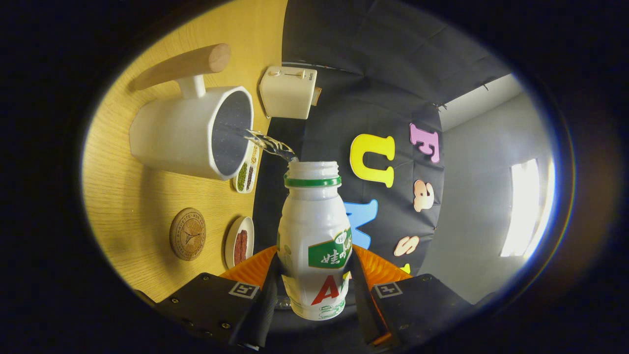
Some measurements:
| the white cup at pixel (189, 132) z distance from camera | 57 mm. |
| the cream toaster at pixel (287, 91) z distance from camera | 382 mm. |
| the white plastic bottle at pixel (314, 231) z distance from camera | 95 mm. |
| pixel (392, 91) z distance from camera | 903 mm. |
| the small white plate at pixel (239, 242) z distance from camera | 325 mm. |
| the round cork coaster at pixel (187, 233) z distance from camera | 160 mm. |
